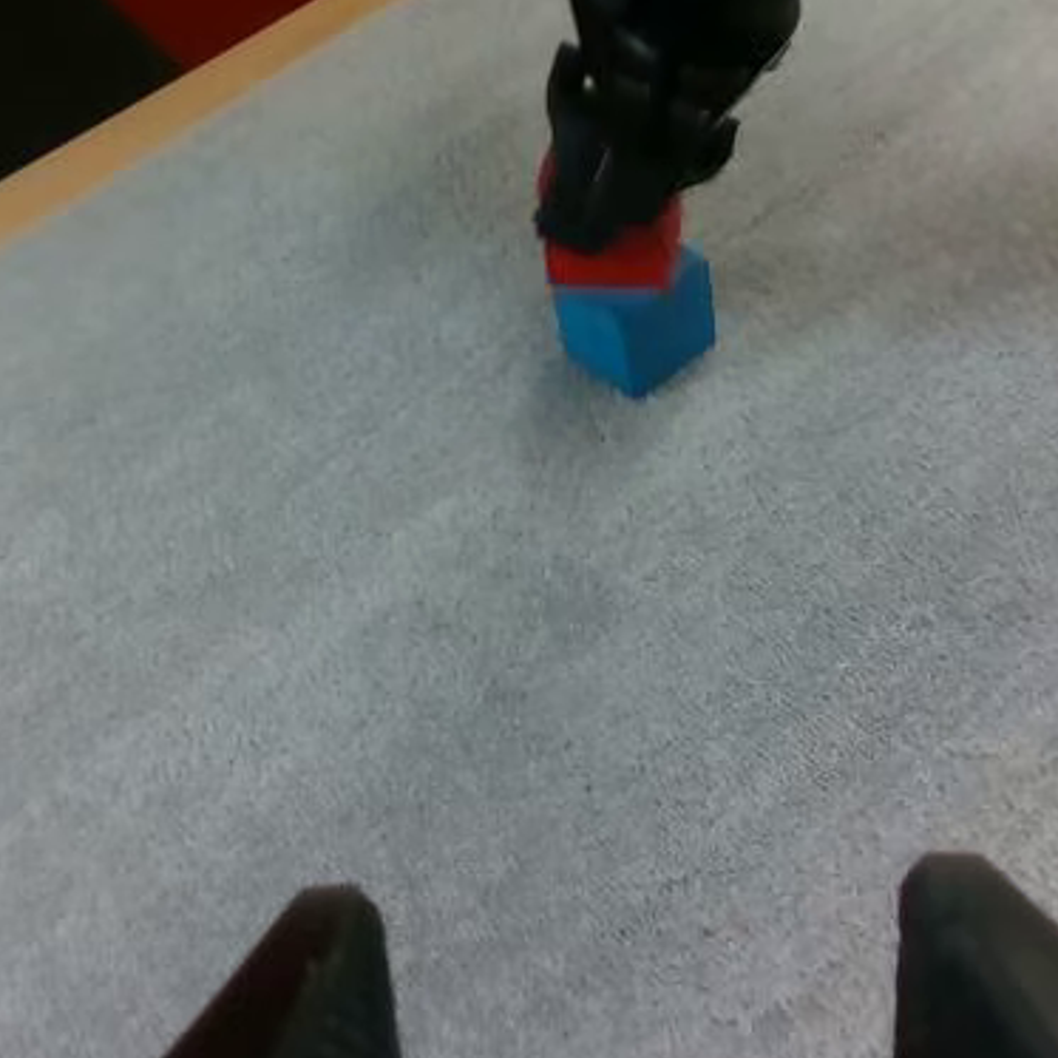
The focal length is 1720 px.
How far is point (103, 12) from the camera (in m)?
1.03
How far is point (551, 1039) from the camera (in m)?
0.44
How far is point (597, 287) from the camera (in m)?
0.54
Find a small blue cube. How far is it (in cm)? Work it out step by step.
Pixel: (631, 341)
Edge pixels: (570, 354), (709, 306)
Apparent span = sqrt((709 - 570)**2 + (354 - 306)**2) = 147 px
Real span ~ 5.0 cm
Depth = focal length * real span / apparent span = 1720 * 5.0 / 147 = 58.5 cm
